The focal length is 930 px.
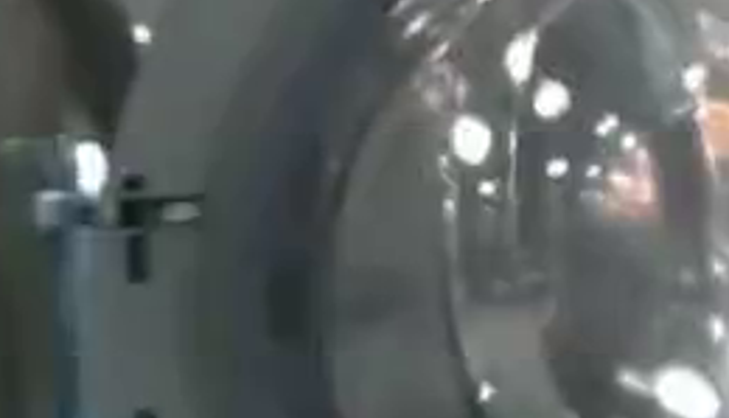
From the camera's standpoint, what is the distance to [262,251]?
16.57 inches

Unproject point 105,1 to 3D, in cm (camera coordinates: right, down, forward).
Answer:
(-11.1, -9.1, 43.6)

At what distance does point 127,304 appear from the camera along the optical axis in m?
0.41

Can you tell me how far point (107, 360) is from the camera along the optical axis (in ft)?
1.36

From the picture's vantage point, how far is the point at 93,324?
0.41 metres

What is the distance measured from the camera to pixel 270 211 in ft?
1.38

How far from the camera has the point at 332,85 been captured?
0.42 meters

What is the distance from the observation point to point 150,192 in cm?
41.0

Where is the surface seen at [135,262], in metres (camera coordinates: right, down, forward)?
(-0.094, 0.023, 0.413)

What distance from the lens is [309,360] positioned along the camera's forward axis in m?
0.44

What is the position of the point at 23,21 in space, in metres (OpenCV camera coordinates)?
(-0.139, -0.078, 0.418)

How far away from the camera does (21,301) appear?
0.41 m
